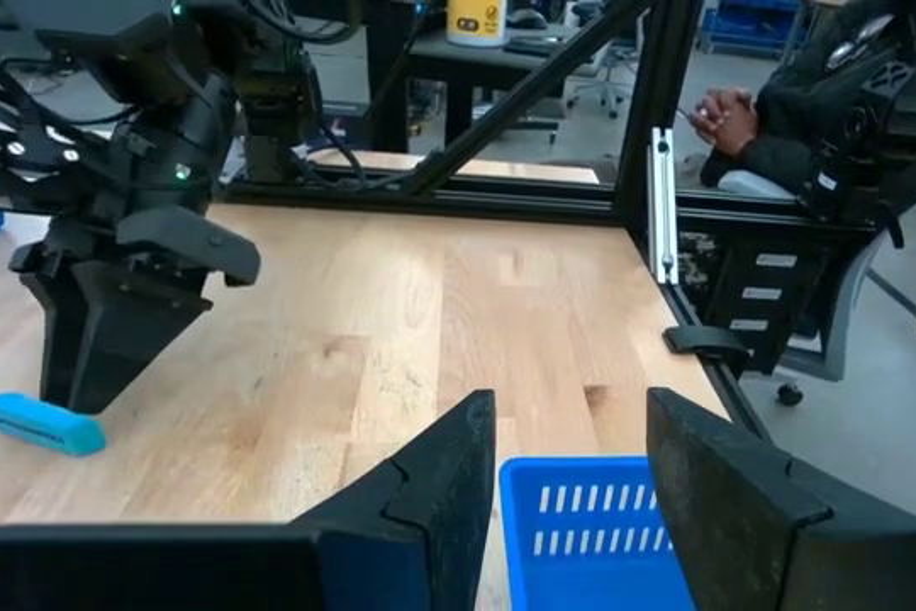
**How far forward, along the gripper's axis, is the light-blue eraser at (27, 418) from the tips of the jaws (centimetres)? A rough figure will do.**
about 12cm

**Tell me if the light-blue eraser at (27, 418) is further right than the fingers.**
no

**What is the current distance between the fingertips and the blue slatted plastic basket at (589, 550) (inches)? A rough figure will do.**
about 6in

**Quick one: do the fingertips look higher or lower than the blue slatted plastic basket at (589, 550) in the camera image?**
higher

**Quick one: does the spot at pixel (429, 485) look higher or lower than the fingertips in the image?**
lower

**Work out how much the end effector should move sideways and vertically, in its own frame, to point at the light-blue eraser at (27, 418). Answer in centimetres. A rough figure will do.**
24cm left and 8cm down

